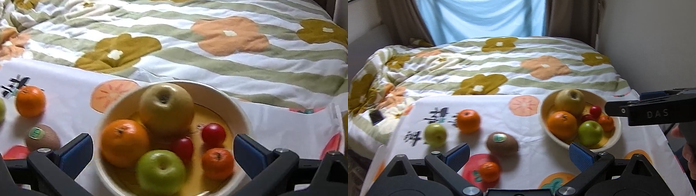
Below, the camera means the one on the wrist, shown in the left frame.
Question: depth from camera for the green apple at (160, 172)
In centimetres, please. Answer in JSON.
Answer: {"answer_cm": 23.2}

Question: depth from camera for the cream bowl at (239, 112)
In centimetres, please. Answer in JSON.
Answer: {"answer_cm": 30.4}

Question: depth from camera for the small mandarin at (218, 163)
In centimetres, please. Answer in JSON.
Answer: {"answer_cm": 25.0}

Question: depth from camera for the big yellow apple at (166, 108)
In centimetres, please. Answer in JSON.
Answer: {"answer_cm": 28.6}

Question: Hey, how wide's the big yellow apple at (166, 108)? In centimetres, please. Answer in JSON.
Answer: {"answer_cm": 7.1}

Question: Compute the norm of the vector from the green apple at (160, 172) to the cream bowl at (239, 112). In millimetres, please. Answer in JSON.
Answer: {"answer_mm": 135}

